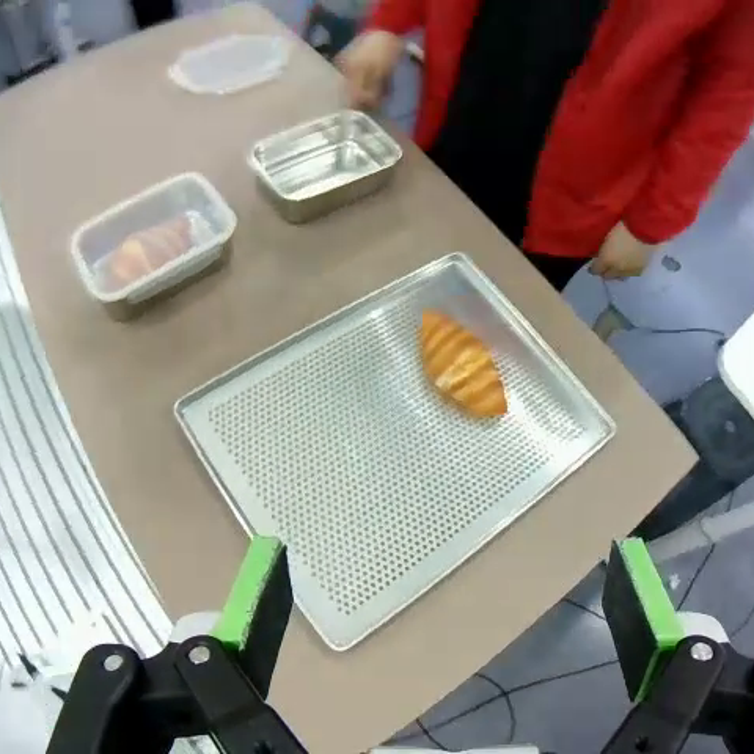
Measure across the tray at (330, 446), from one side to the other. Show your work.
Physical span ≈ 30.9 cm
Edge pixels: (317, 322), (480, 547)
Span in pixels = √((480 − 317)² + (547 − 322)²) = 278 px
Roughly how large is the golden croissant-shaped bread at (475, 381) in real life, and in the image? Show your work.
Physical span ≈ 13.5 cm
Edge pixels: (421, 326), (505, 411)
Span in pixels = √((505 − 421)² + (411 − 326)²) = 120 px
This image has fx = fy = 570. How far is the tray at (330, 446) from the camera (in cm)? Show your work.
Distance from the camera = focal length × physical span ÷ span in pixels = 570 × 30.9 ÷ 278 = 63.4 cm
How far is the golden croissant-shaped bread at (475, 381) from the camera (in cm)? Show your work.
Distance from the camera = focal length × physical span ÷ span in pixels = 570 × 13.5 ÷ 120 = 64.1 cm
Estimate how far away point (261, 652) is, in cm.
10.4
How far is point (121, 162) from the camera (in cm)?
69.0
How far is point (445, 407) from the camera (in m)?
0.634
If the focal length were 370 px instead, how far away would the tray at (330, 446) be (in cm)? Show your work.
Distance from the camera = focal length × physical span ÷ span in pixels = 370 × 30.9 ÷ 278 = 41.1 cm
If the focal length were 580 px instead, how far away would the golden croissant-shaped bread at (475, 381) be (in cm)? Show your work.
Distance from the camera = focal length × physical span ÷ span in pixels = 580 × 13.5 ÷ 120 = 65.2 cm
